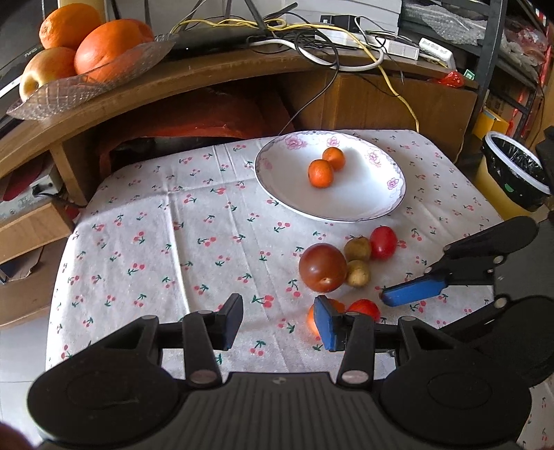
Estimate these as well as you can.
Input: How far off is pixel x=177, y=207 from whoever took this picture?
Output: around 28.7 cm
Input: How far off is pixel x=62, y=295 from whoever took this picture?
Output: around 19.8 cm
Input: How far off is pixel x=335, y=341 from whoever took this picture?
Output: around 10.4 cm
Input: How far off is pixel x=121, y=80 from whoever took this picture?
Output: around 20.5 cm
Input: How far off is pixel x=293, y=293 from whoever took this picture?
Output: around 22.4 cm
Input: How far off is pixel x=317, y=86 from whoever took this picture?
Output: around 39.7 cm
